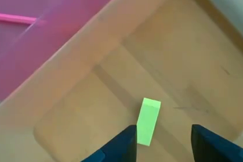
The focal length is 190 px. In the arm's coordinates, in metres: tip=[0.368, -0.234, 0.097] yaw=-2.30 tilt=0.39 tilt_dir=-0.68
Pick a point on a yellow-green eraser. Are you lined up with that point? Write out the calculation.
Yellow-green eraser: pixel (148, 121)
Going straight down, the gripper lands at: (160, 119)
Error right in the picture ≈ -0.013 m
Error up in the picture ≈ -0.001 m
Picture right, in the arm's axes = (cos(yaw), sin(yaw)) = (cos(-2.30), sin(-2.30)) = (-0.666, -0.746)
Picture up, in the arm's axes = (-sin(yaw), cos(yaw)) = (0.746, -0.666)
Move = error right × picture right + error up × picture up = -0.013 × (-0.666, -0.746) + (-0.001) × (0.746, -0.666) = (0.008, 0.010) m
Target = tip + move = (0.368, -0.234) + (0.008, 0.010) = (0.376, -0.224) m
Length of the move = √(0.008² + 0.010²) = 0.013 m
Lined up (within 0.02 m)? 0.013 < 0.02, so yes
